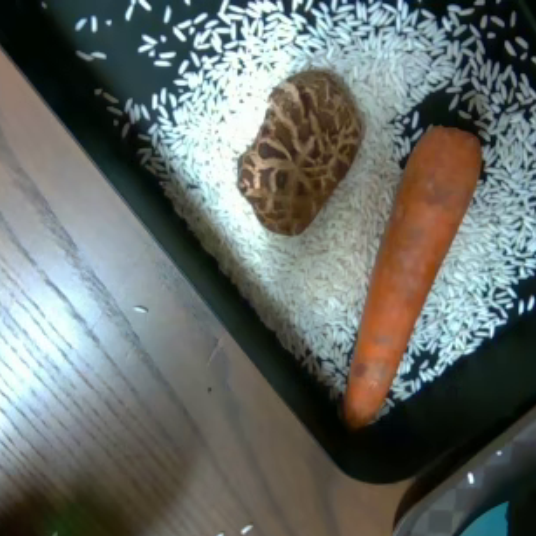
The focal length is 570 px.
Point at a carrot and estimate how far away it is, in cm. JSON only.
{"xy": [442, 166], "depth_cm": 21.5}
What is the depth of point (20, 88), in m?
0.235
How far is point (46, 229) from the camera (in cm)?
24.9
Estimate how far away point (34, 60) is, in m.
0.224
